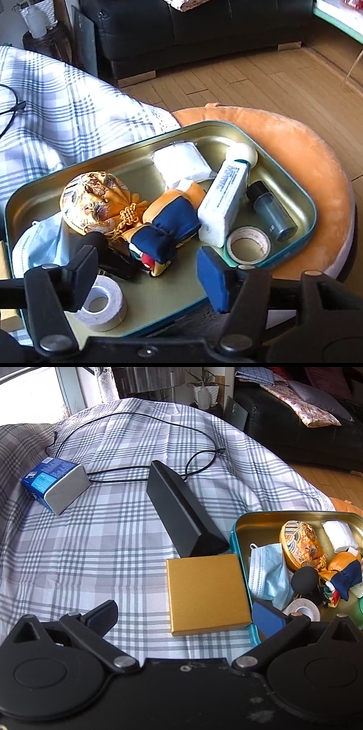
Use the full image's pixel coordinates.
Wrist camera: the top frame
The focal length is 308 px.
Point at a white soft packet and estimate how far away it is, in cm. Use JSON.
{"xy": [181, 159], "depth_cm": 35.9}
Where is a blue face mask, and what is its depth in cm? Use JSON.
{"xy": [40, 242], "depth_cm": 27.9}
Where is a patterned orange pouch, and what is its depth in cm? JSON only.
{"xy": [95, 201], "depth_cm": 29.7}
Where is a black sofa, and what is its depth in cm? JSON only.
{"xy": [186, 16], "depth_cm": 99.1}
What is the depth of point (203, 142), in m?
0.402
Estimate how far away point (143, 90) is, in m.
1.157
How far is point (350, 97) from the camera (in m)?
1.040
